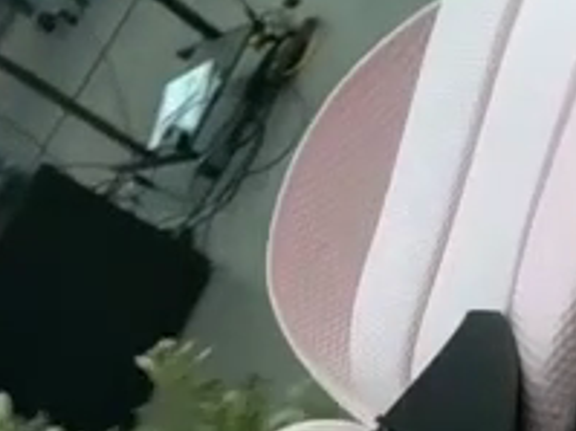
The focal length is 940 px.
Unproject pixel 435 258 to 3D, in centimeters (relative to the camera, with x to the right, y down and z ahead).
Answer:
(1.9, 0.5, 11.5)

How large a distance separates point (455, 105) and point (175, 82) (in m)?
3.432

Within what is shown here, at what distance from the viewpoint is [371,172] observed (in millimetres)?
177

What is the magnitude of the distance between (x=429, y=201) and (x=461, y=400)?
0.142ft

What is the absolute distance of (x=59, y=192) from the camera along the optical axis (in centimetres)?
259.6

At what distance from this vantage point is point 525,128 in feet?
0.344

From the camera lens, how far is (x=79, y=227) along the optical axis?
2623 millimetres

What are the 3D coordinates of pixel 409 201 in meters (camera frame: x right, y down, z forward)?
(0.016, -0.002, 0.123)

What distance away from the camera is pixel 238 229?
9.448 ft

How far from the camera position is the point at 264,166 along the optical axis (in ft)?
9.678

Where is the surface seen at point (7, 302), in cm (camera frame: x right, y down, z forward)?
(-69.8, 21.9, 253.6)

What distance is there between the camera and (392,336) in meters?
0.121

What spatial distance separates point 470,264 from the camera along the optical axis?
10.7 cm

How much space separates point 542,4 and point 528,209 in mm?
28

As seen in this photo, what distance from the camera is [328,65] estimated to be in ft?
9.515

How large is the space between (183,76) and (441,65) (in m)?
3.395
